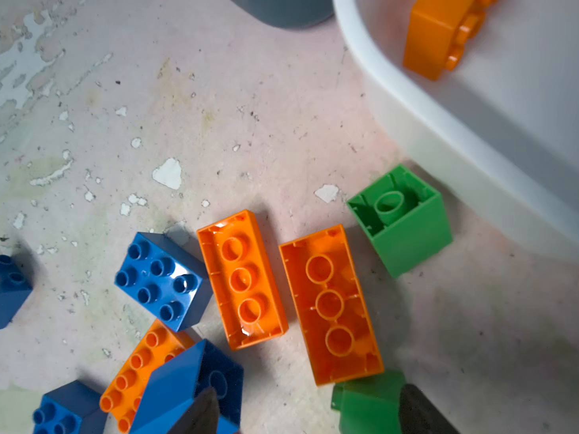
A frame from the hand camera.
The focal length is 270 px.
If the robot picked up the orange oblong plastic brick near (318,264), would it need to carry it left or right to reach the white tub near (545,131)?
Right
Judging by the photo, is the green brick near (398,208) more to the left or more to the right than the white tub near (545,131)?
Left
If we drive the gripper forward 1 in, do the fingertips go past the point where they'd be even with the white tub near (545,131)?
No
Vertical direction only, in the image: which way is the white tub near (545,131) from the green brick near (398,208), up or down?
Up
